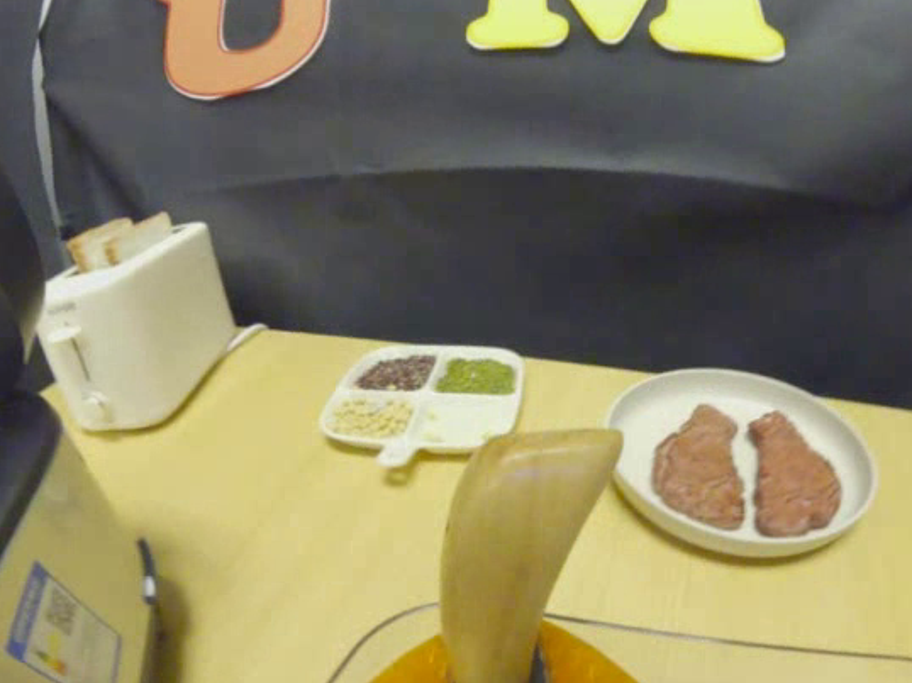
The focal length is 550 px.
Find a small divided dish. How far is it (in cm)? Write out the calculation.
Location: (455, 419)
Endpoints: (324, 406), (519, 406)
Span in pixels = 519 − 324 = 195 px
Actual span ≈ 16.8 cm
Depth = focal length × actual span ÷ span in pixels = 550 × 16.8 ÷ 195 = 47.4 cm
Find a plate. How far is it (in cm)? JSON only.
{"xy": [658, 402], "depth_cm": 43.0}
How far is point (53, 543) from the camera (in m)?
0.160
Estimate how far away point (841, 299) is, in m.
0.512
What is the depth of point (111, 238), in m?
0.394
